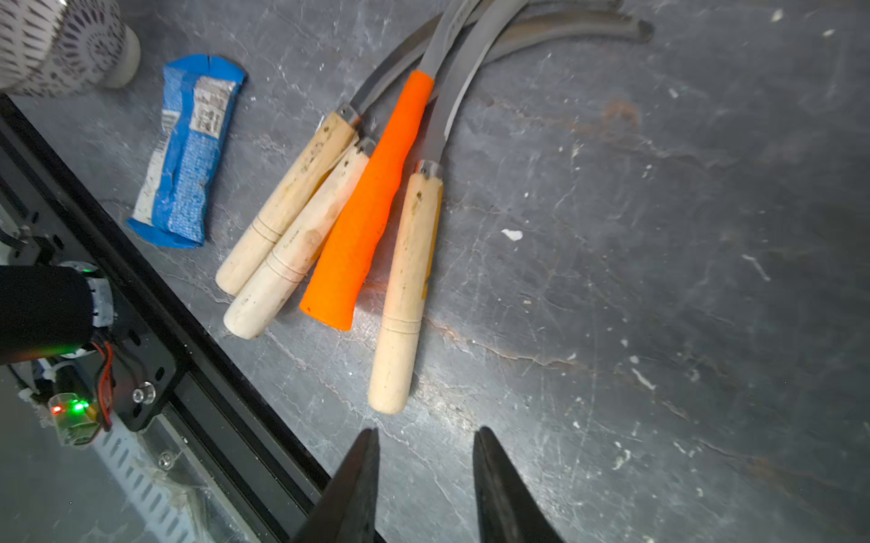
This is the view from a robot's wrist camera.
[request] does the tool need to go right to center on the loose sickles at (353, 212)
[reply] No.
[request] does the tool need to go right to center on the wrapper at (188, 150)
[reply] No.
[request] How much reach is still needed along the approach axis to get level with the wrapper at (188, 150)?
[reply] 162 mm.
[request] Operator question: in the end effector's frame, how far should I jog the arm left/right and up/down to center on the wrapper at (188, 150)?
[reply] Left 169 mm, then up 63 mm.
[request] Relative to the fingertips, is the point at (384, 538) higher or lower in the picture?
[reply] Lower.
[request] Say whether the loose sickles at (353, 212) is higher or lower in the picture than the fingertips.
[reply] Higher.
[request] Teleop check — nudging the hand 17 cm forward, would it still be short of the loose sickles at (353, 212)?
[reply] No.
